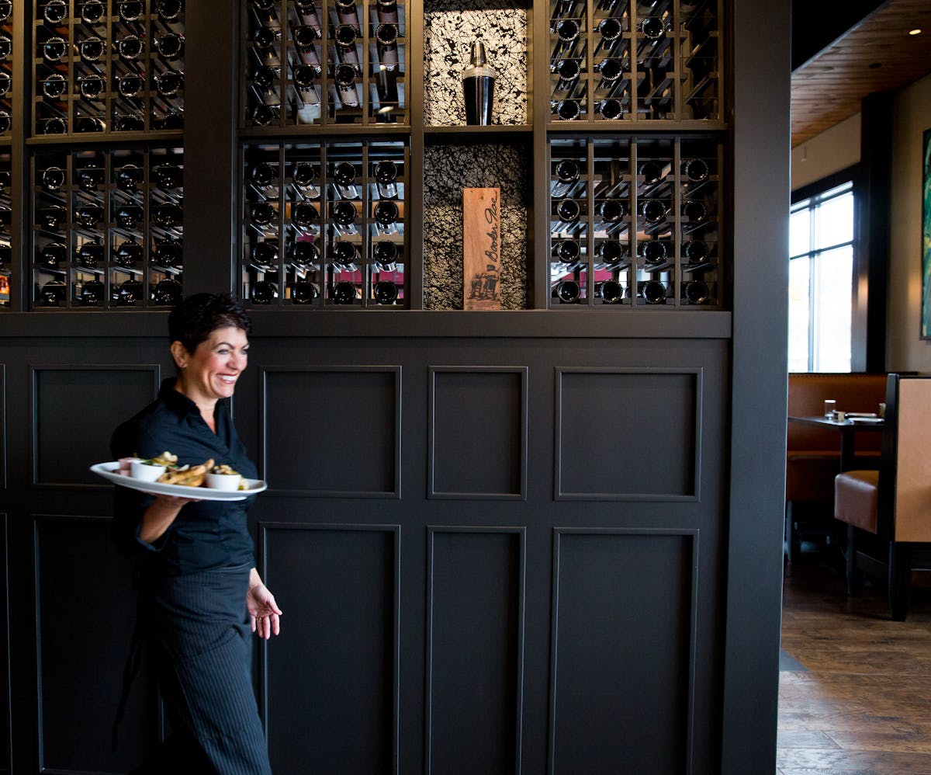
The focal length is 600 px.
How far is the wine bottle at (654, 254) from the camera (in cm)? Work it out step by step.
Edges: (638, 252), (667, 252)
Physical size ~ 9.2 cm
Size in pixels = 667 - 638 = 29 px
Distance = focal length * physical size / size in pixels = 600 * 9.2 / 29 = 190.3 cm
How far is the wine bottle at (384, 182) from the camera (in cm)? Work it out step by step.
Edges: (386, 159), (386, 199)
Physical size ~ 12.7 cm
Size in pixels = 199 - 159 = 40 px
Distance = focal length * physical size / size in pixels = 600 * 12.7 / 40 = 190.5 cm
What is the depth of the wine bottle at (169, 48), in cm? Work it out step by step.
Edges: (155, 46), (184, 46)
Physical size ~ 9.2 cm
Size in pixels = 184 - 155 = 29 px
Distance = focal length * physical size / size in pixels = 600 * 9.2 / 29 = 190.3 cm
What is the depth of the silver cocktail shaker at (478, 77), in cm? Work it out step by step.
Edges: (478, 39), (478, 125)
Physical size ~ 27.5 cm
Size in pixels = 125 - 39 = 86 px
Distance = focal length * physical size / size in pixels = 600 * 27.5 / 86 = 191.9 cm
